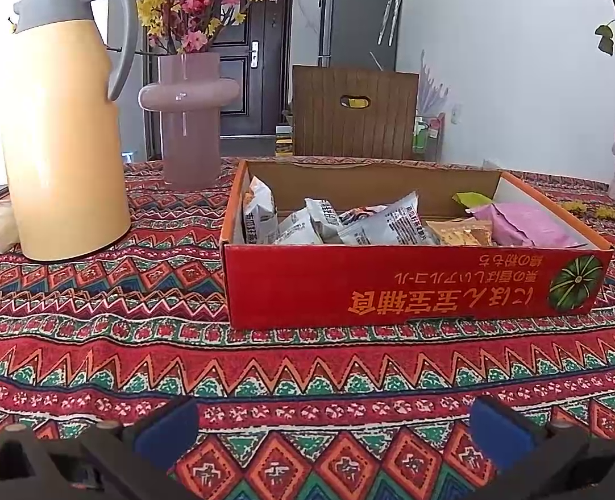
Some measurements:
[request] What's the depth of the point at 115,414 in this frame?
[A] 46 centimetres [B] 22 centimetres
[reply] [B] 22 centimetres
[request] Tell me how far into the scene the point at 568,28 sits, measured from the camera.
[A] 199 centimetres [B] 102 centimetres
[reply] [B] 102 centimetres
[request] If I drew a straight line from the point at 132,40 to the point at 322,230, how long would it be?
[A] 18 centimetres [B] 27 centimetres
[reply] [B] 27 centimetres
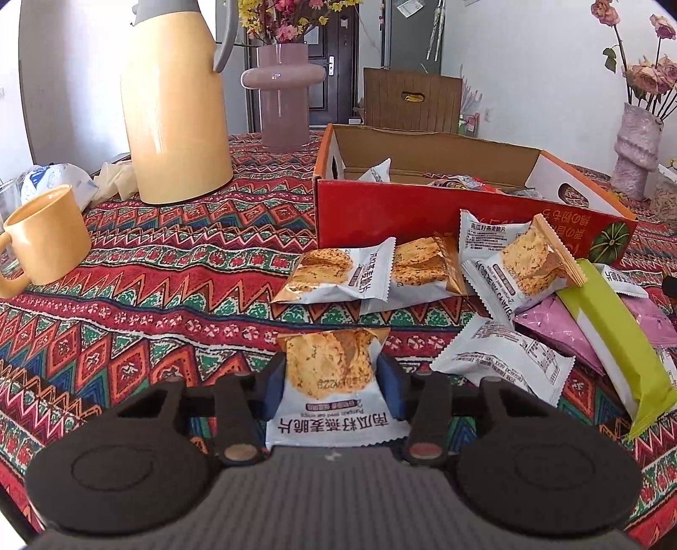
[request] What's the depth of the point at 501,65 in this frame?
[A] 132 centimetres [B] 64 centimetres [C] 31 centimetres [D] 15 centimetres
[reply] [A] 132 centimetres
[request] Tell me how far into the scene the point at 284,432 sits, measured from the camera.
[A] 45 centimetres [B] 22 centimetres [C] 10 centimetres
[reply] [C] 10 centimetres
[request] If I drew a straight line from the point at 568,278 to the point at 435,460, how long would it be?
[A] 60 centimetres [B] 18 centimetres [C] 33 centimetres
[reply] [B] 18 centimetres
